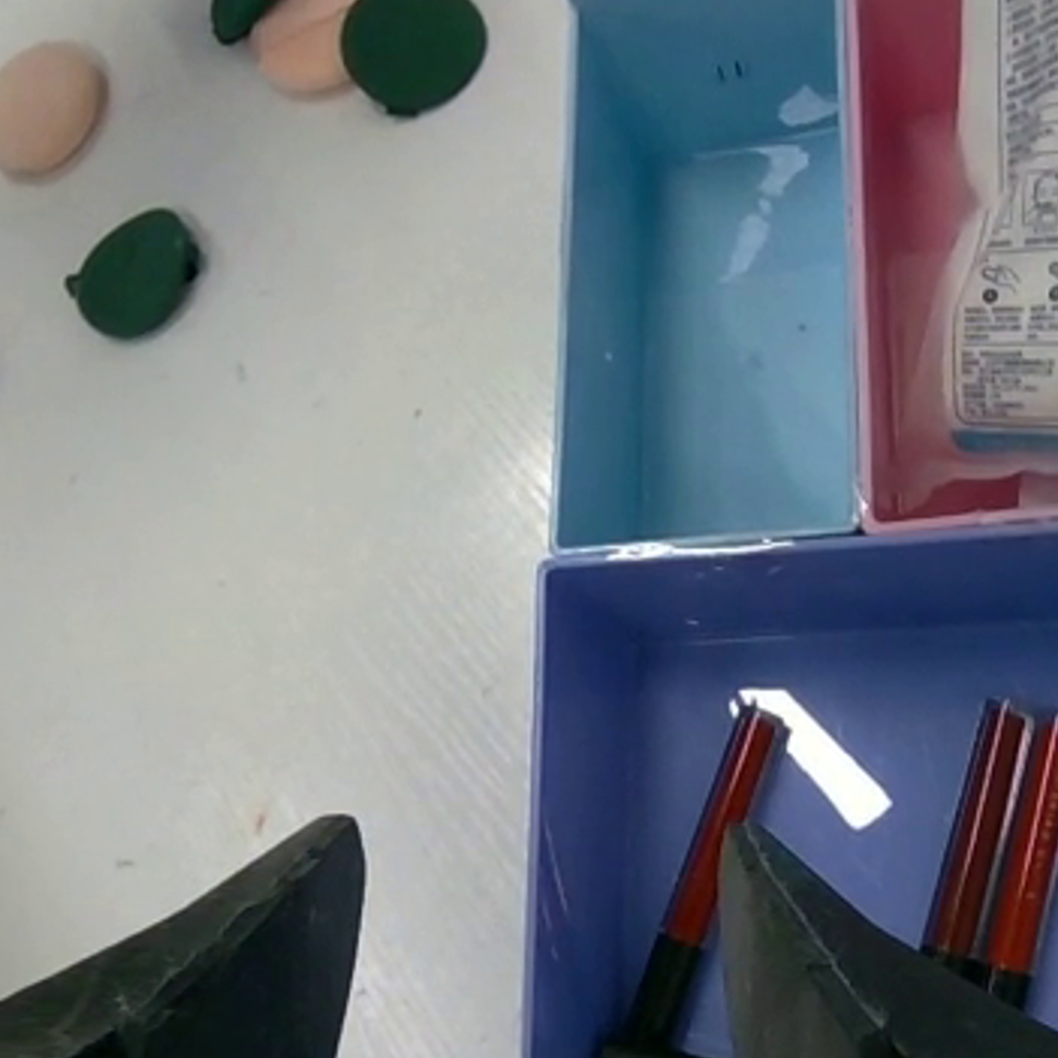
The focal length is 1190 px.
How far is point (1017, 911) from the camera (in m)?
0.29
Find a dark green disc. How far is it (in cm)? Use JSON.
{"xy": [137, 281], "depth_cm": 44.0}
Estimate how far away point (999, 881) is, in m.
0.29
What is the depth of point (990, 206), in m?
0.27
